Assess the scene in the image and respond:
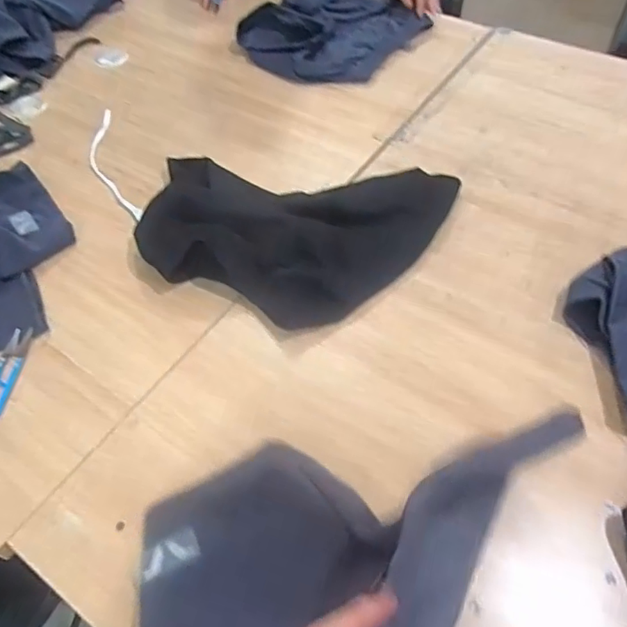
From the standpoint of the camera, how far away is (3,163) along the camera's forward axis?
837 millimetres

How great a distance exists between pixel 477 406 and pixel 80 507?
0.419m

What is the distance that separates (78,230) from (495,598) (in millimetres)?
669

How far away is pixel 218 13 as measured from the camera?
1.162 metres

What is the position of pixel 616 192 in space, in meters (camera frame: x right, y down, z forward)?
(0.446, -0.178, 0.793)

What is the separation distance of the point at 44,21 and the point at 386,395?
3.380ft

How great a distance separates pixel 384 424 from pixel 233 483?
16.7cm

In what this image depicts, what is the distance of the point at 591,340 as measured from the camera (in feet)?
2.020

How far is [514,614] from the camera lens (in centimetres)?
46.8

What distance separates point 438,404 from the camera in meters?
0.593

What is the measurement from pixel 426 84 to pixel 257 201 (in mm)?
449

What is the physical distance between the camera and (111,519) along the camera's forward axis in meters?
0.532

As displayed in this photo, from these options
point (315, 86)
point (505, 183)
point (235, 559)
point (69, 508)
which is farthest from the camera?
point (315, 86)

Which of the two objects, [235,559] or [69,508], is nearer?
[235,559]

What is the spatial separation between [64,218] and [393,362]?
0.501 metres

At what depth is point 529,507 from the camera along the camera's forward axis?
0.519 m

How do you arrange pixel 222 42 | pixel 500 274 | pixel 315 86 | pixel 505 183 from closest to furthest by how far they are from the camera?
pixel 500 274 < pixel 505 183 < pixel 315 86 < pixel 222 42

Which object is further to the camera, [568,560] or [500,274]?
[500,274]

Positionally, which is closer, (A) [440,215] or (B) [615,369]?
(B) [615,369]

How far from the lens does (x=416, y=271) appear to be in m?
0.697

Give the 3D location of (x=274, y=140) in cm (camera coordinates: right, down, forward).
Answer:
(-6.3, -28.2, 87.0)

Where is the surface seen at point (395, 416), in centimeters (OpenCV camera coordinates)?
(8.8, 10.9, 58.3)

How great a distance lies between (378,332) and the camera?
65.1 centimetres
